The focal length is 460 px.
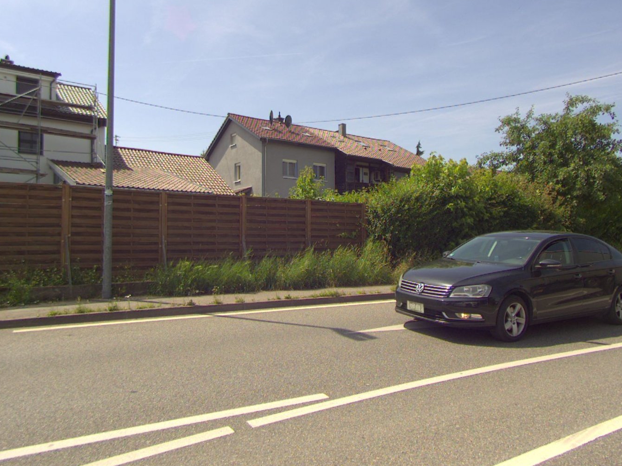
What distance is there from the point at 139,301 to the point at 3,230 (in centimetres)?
285

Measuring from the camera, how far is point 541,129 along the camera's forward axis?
1814 centimetres

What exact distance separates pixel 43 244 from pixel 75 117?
16560mm

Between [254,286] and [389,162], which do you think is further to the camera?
[389,162]

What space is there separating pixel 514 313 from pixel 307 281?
4.68m

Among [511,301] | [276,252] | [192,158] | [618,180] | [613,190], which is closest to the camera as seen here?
[511,301]

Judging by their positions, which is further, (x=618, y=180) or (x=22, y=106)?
(x=22, y=106)

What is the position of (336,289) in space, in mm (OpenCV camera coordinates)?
(492, 1093, 9227)

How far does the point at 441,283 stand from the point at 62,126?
22282 mm

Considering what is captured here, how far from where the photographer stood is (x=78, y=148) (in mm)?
23119

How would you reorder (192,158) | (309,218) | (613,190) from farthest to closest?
(192,158) → (613,190) → (309,218)

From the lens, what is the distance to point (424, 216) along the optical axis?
502 inches

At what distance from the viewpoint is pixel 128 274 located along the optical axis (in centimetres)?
894

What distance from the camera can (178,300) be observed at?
7729mm

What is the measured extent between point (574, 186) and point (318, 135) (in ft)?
74.0

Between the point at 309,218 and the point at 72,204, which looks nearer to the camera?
the point at 72,204

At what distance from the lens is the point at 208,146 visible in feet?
123

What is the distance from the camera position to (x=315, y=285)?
33.2 ft

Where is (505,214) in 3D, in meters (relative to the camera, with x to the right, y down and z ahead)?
(5.90, -0.56, 14.37)

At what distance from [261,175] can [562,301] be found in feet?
85.9

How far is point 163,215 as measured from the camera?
9.42 meters

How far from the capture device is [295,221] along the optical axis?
11409mm

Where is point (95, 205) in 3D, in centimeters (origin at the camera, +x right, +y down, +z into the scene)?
(-424, -51, 866)
